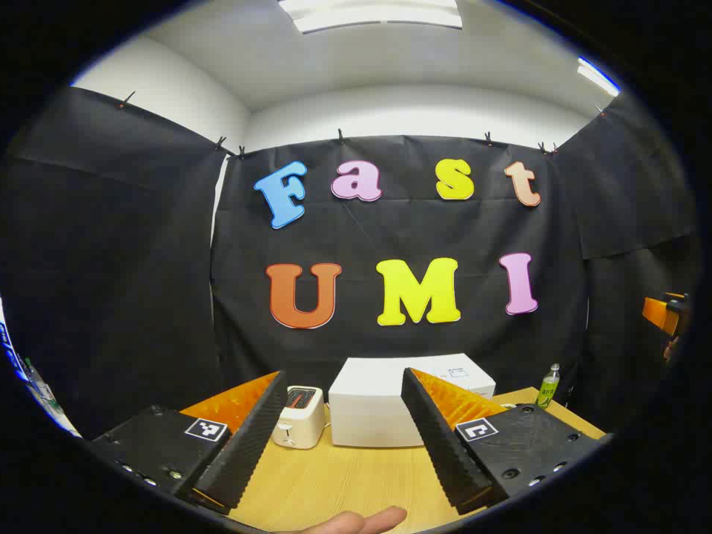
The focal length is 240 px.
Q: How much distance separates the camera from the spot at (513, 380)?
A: 797mm.
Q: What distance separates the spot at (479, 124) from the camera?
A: 1129mm.
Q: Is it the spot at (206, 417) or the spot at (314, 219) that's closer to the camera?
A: The spot at (206, 417).
